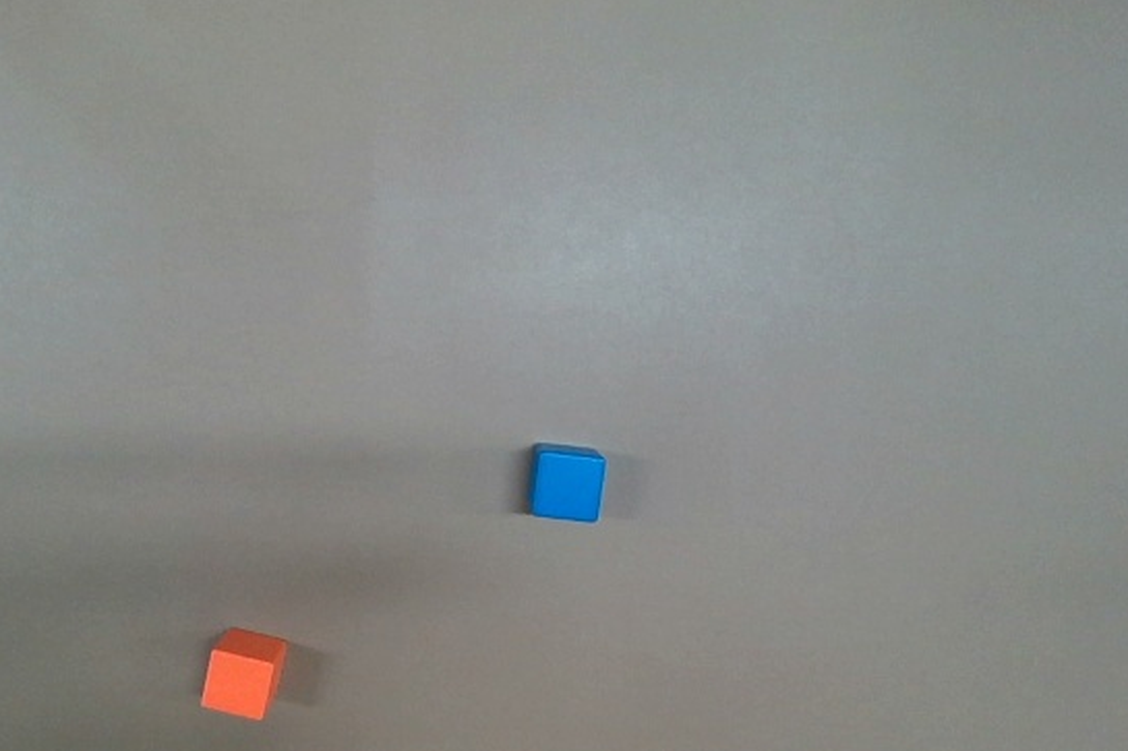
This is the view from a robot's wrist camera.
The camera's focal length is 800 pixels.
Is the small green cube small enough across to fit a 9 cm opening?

I can't find the small green cube in this picture.

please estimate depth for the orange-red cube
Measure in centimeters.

Relative to the camera, the orange-red cube sits at a depth of 62.3 cm.

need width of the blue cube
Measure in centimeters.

The real-world width of the blue cube is close to 5.6 cm.

